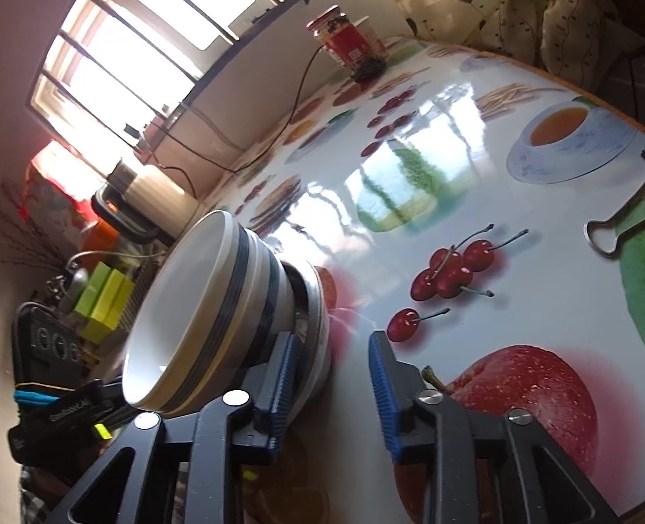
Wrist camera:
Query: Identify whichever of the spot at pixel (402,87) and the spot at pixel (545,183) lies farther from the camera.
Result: The more distant is the spot at pixel (402,87).
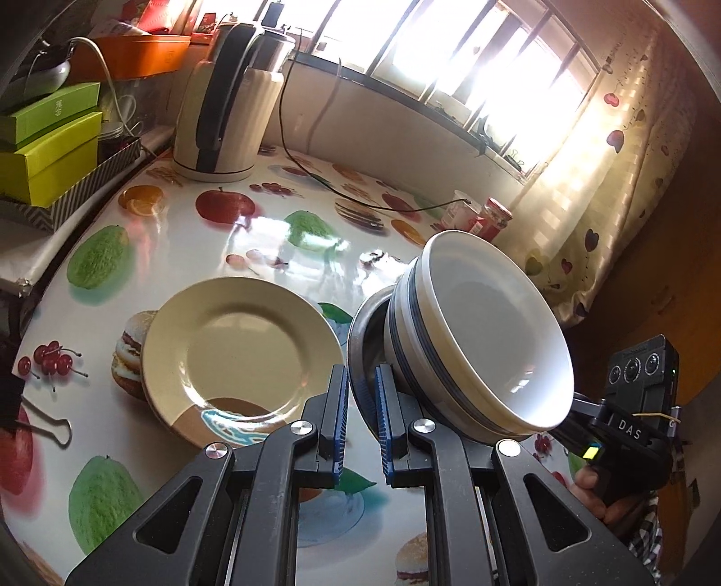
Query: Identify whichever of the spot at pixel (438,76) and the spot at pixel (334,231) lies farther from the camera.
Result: The more distant is the spot at pixel (438,76).
